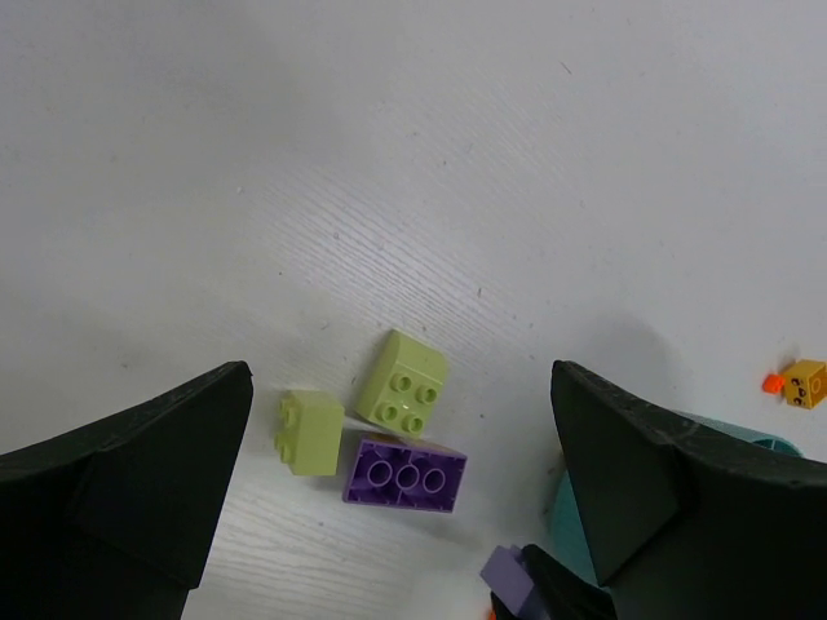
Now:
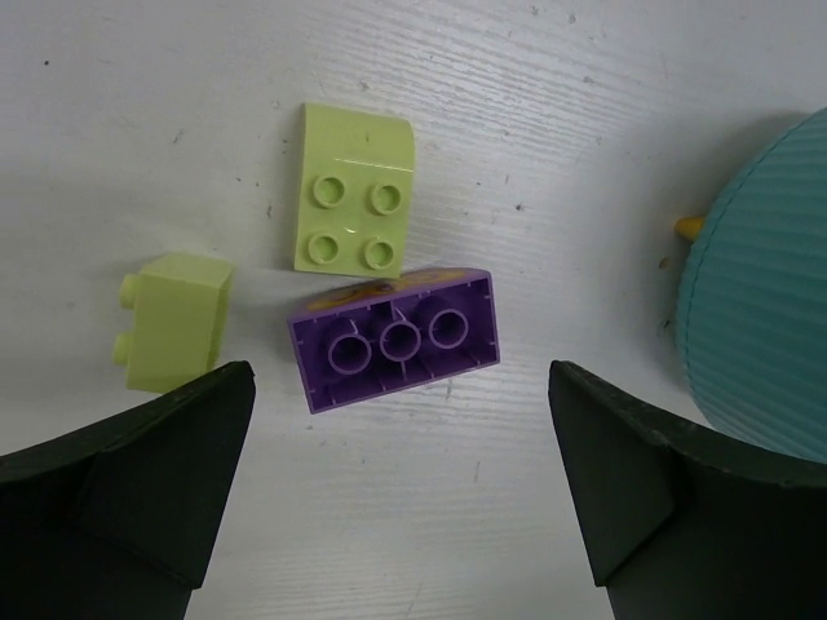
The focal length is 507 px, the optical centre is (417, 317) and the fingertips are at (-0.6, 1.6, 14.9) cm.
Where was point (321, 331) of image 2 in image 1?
[371, 453]
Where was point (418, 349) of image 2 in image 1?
[414, 486]
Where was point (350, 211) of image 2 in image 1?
[408, 396]
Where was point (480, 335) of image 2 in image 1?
[448, 491]
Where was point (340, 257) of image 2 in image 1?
[395, 420]
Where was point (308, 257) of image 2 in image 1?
[378, 415]
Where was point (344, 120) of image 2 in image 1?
[415, 347]
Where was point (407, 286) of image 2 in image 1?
[420, 446]
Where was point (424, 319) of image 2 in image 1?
[423, 469]
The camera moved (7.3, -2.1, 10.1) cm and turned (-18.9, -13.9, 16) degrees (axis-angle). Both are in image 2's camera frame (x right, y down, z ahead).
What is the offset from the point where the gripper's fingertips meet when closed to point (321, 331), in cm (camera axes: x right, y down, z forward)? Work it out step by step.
In image 1: (371, 453)
Lens distortion: small
With the camera's turn undone = (371, 453) rotated by (18.9, 13.9, -16) degrees = (509, 275)
Shift in x = 509 - 321 = 188 px
Pixels from centre = 509 - 417 = 92 px
Depth = (focal length * move right - pixels from centre * move ahead) / shift = (507 * 7.3 - 92 * 10.1) / 188 = (3701.1 - 929.2) / 188 = 2771.9 / 188 = 14.7 cm
Right of the camera = (x - centre x) * depth / focal length = (321 - 417) * 14.7 / 507 = -2.8 cm
Down from the camera = (y - centre y) * depth / focal length = (331 - 317) * 14.7 / 507 = 0.4 cm
From the fingertips = (right, down, depth) - fingertips = (-2.8, 0.4, 14.7) - (-0.6, 1.6, 14.9) = (-2.2, -1.2, -0.2) cm
Between the fingers? maybe
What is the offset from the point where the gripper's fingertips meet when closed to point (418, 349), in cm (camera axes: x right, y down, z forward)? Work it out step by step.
In image 1: (414, 486)
Lens distortion: small
With the camera's turn undone = (414, 486) rotated by (18.9, 13.9, -16) degrees = (559, 294)
Shift in x = 559 - 418 = 141 px
Pixels from centre = 559 - 417 = 142 px
Depth = (focal length * move right - pixels from centre * move ahead) / shift = (507 * 7.3 - 142 * 10.1) / 141 = (3701.1 - 1434.2) / 141 = 2266.9 / 141 = 16.1 cm
Right of the camera = (x - centre x) * depth / focal length = (418 - 417) * 16.1 / 507 = 0.0 cm
Down from the camera = (y - centre y) * depth / focal length = (349 - 317) * 16.1 / 507 = 1.0 cm
From the fingertips = (right, down, depth) - fingertips = (0.0, 1.0, 16.1) - (-0.6, 1.6, 14.9) = (0.6, -0.6, 1.2) cm
Between the fingers? maybe
